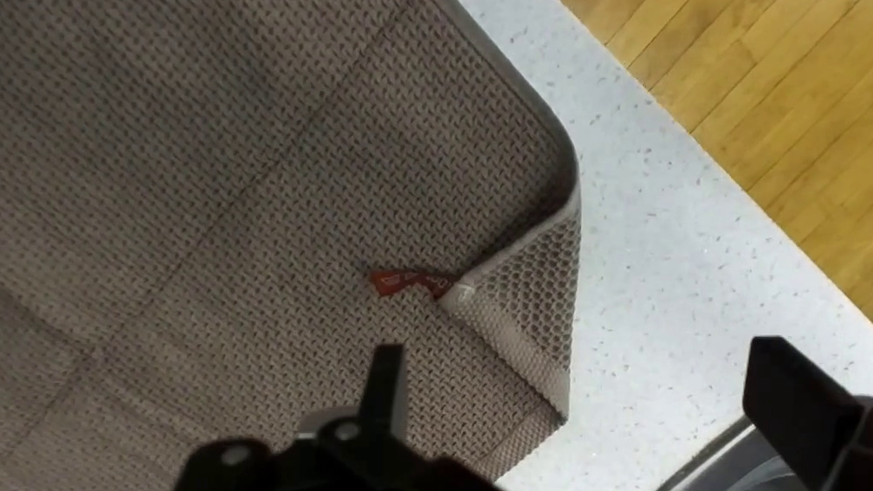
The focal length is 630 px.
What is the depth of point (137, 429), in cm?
31.7
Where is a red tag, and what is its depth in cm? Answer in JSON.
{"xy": [392, 281], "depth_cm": 29.3}
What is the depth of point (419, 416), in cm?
33.6
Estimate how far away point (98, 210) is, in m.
0.274
